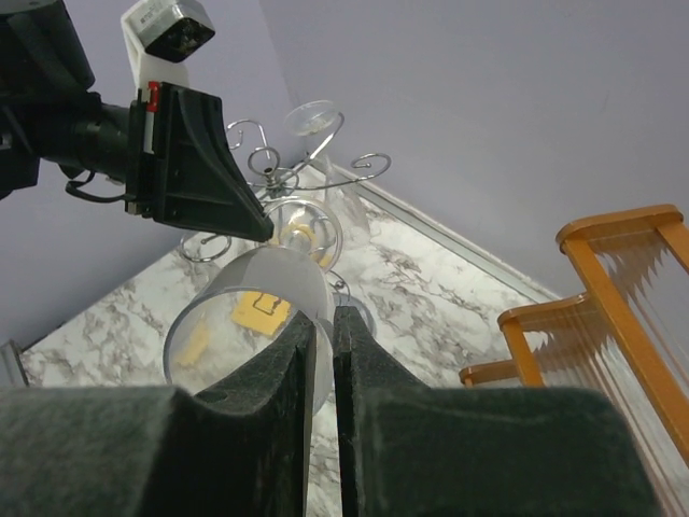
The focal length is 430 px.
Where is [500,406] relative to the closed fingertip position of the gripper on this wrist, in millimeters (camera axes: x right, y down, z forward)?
(19, -7, -115)

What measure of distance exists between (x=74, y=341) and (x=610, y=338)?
0.887m

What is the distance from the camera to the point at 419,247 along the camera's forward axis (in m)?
0.796

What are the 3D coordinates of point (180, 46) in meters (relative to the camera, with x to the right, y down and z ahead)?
(-0.117, -0.151, 0.296)

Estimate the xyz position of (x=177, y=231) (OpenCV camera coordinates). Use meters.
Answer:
(-0.375, -0.065, 0.935)

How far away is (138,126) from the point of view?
0.297 m

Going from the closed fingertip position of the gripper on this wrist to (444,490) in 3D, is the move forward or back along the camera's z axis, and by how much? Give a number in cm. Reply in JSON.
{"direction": "back", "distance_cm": 11.7}

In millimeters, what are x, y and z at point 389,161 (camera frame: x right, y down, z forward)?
(81, -188, 804)

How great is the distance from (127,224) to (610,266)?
0.832 m

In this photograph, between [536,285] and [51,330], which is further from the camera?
[51,330]

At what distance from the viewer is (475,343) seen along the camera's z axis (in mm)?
654

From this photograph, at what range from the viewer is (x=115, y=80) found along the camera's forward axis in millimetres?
709

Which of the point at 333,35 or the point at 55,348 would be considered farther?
the point at 55,348

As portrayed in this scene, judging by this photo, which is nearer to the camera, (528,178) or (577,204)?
(577,204)

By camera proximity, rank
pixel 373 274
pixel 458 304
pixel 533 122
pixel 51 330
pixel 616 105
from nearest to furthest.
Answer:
pixel 616 105 → pixel 533 122 → pixel 458 304 → pixel 373 274 → pixel 51 330

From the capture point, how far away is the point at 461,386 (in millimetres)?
615

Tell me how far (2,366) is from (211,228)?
72.9 cm

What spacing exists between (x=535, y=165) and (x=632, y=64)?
0.579 feet

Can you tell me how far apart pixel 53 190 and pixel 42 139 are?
0.503 metres

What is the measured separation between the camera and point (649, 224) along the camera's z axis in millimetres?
379

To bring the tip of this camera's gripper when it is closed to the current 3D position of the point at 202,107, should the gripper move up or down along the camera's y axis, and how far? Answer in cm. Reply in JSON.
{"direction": "up", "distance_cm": 13.5}

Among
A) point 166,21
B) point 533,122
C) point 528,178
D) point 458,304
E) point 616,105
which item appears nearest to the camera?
point 166,21

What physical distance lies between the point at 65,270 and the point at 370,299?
59.3 cm

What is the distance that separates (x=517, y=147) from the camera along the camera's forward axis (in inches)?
22.81

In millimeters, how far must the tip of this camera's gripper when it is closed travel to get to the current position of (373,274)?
627

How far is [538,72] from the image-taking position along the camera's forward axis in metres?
0.491

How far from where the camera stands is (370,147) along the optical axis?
2.787 ft
